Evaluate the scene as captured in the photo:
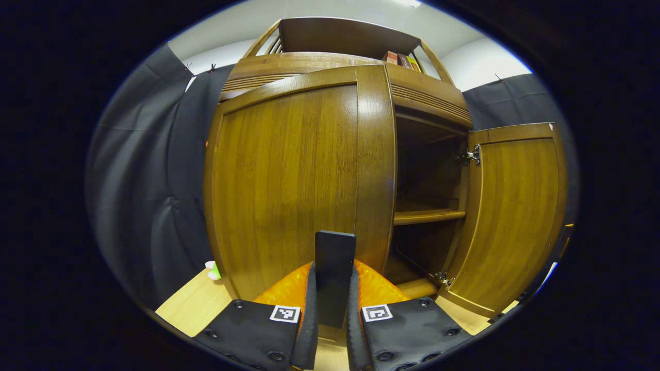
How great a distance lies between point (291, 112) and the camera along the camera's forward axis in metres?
0.16

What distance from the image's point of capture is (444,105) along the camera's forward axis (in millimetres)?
252

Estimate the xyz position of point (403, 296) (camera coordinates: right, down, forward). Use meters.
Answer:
(0.044, 0.072, 0.070)

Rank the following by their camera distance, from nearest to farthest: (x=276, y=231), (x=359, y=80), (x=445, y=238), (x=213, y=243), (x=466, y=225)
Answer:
(x=359, y=80) < (x=276, y=231) < (x=213, y=243) < (x=466, y=225) < (x=445, y=238)

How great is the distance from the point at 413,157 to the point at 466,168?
27.7 centimetres

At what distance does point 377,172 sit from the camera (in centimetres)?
14.0

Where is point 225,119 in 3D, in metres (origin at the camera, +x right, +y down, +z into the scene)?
(-0.158, -0.122, 0.196)

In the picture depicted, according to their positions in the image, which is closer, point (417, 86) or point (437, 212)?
point (417, 86)

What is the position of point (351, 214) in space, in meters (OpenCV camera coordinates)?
(0.022, 0.026, 0.151)

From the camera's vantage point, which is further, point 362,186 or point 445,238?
point 445,238

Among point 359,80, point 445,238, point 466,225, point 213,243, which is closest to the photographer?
point 359,80

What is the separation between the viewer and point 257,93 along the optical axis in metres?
0.17

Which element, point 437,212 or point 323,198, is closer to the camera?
point 323,198

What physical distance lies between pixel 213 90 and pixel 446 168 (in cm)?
124.4

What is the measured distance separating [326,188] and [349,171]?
2.8 cm

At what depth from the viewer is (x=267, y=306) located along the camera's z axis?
0.06m

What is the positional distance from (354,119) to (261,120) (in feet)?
0.37

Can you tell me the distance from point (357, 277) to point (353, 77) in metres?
0.21

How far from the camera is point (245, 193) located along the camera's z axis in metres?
0.19

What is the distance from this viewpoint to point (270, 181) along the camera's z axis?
0.17 meters

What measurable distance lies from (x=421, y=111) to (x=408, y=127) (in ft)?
0.21

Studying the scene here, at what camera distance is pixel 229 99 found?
212 mm

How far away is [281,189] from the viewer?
0.17m
